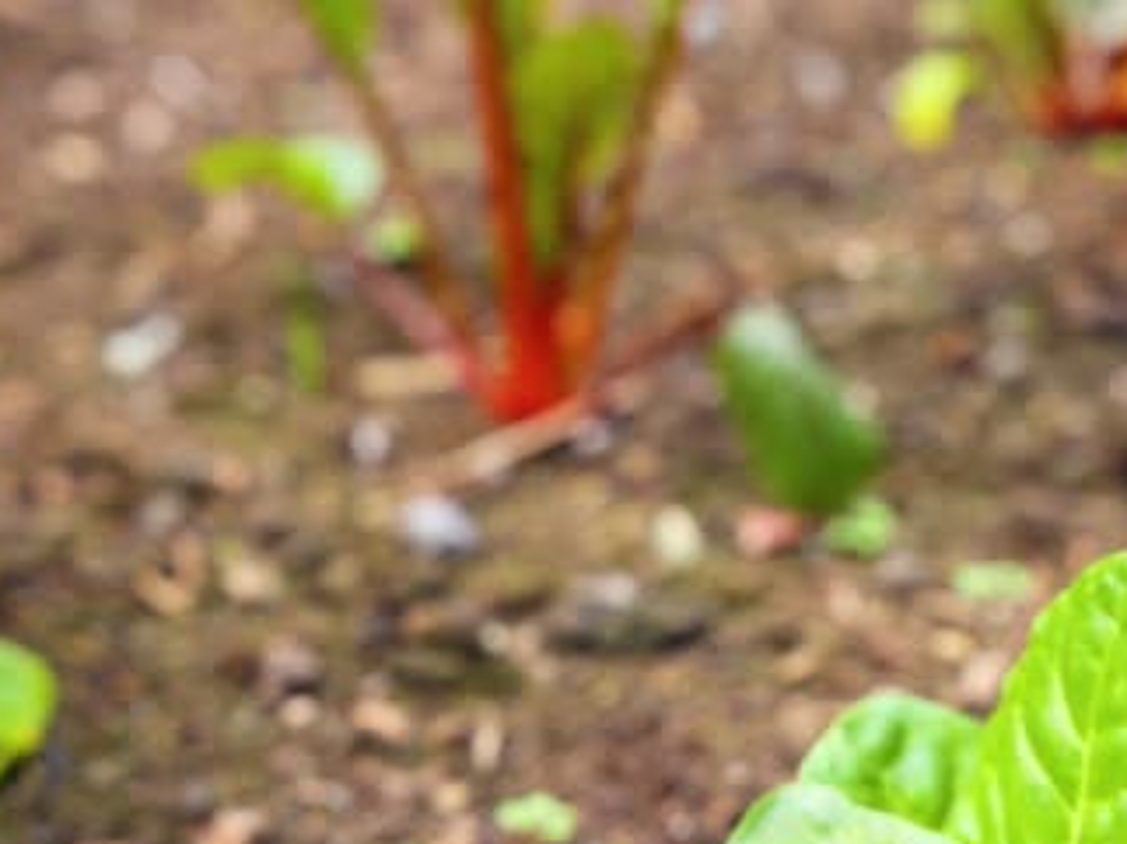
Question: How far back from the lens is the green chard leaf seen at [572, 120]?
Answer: approx. 0.561 m

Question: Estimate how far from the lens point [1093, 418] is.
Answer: approx. 0.588 m

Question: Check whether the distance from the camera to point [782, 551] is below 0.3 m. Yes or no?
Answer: no

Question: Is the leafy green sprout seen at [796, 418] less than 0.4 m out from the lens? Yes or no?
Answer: no

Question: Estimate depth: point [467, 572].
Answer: approx. 0.536 m

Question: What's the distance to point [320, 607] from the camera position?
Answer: approx. 0.524 m

